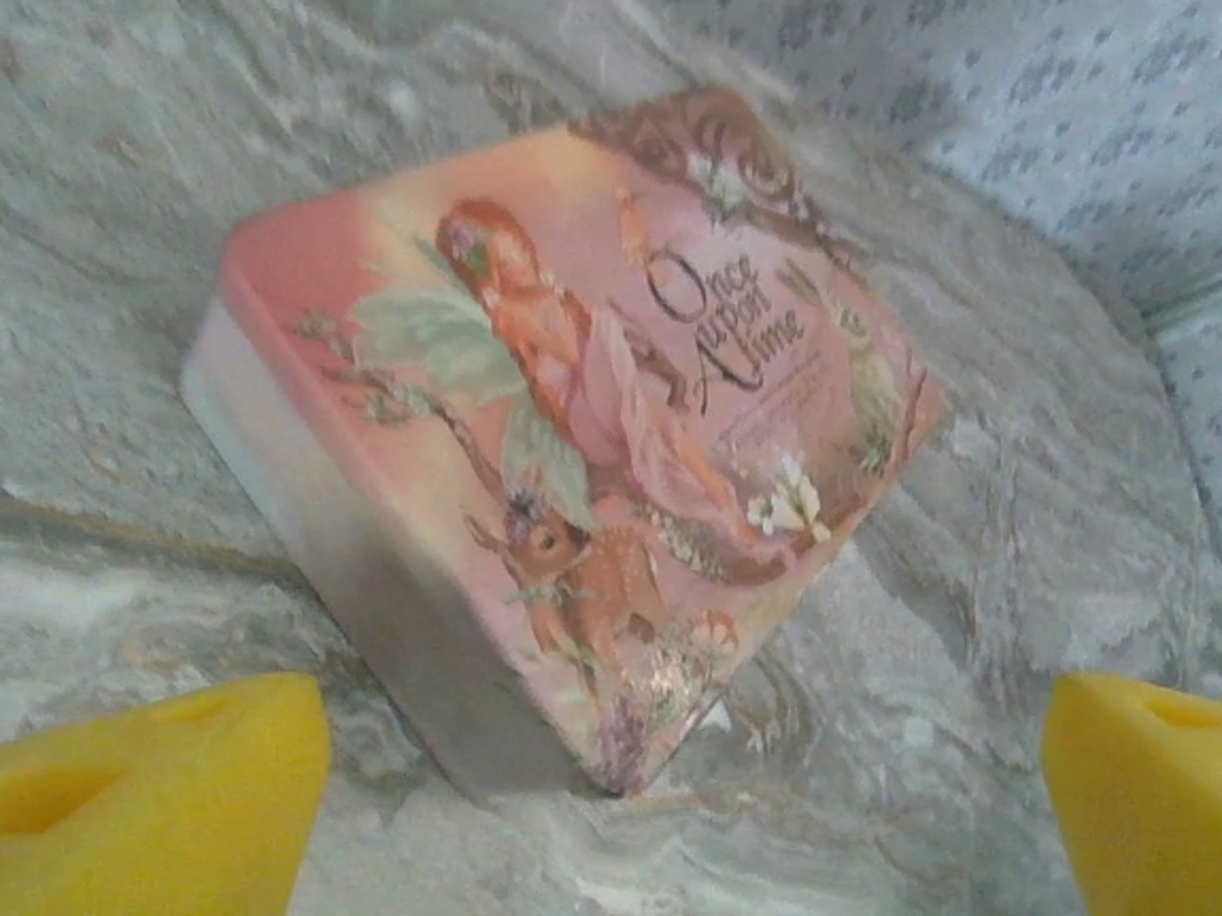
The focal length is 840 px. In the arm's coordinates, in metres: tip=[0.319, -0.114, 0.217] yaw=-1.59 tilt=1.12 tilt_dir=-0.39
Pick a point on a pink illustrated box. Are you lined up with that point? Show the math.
Pink illustrated box: at (564, 394)
Going straight down, the gripper lands at: (252, 829)
Gap right in the picture ~ 0.039 m
Gap up in the picture ~ 0.112 m
Picture right, in the arm's axes = (cos(yaw), sin(yaw)) = (cos(-1.59), sin(-1.59)) = (-0.019, -1.000)
Picture up, in the arm's axes = (-sin(yaw), cos(yaw)) = (1.000, -0.019)
Move = gap right * picture right + gap up * picture up = 0.039 * (-0.019, -1.000) + 0.112 * (1.000, -0.019) = (0.111, -0.041) m
New position = tip + move = (0.319, -0.114) + (0.111, -0.041) = (0.430, -0.155) m
Distance to move = sqrt(0.111**2 + (-0.041)**2) = 0.118 m
Lined up (within 0.02 m)? 0.118 >= 0.02, so no
